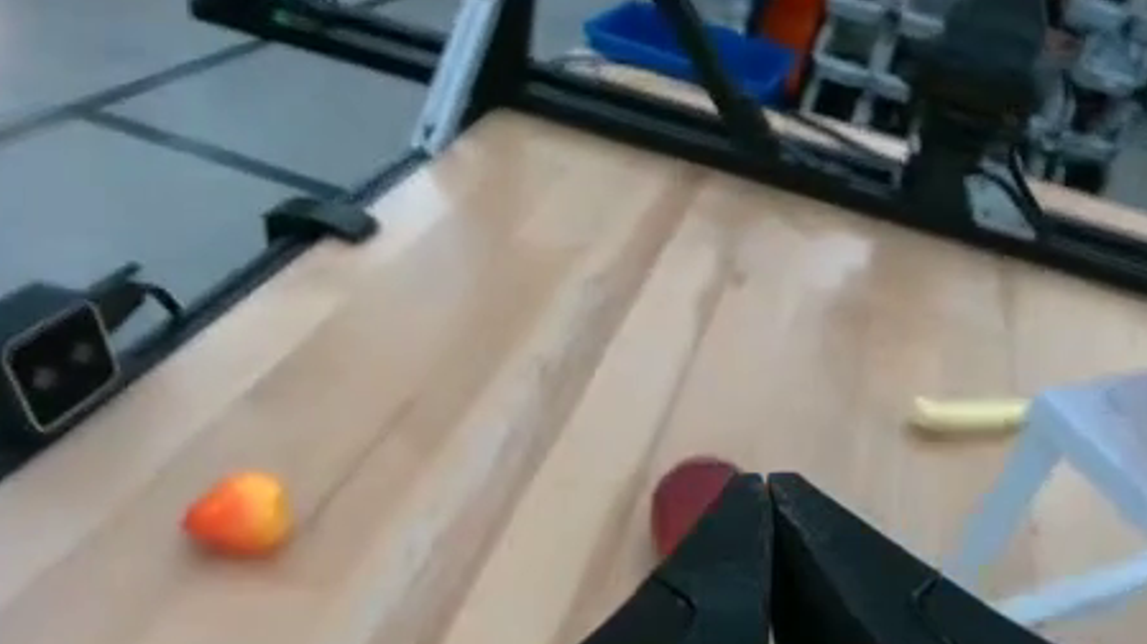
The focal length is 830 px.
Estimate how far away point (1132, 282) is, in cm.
63.6
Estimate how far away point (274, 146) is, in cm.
227.8
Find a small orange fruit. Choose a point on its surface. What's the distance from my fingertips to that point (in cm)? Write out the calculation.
Where the fingertips would meet: at (760, 505), depth ~ 10.9 cm
Small orange fruit: at (236, 522), depth ~ 30.1 cm
Forward = object depth - fingertip depth = 30.1 - 10.9 = 19.2 cm
Right of the fingertips ~ -17.4 cm
Down from the fingertips ~ 4.0 cm
Distance = sqrt(forward**2 + right**2 + down**2) = sqrt(19.2**2 + (-17.4)**2 + 4.0**2) = 26.2 cm
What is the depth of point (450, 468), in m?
0.367
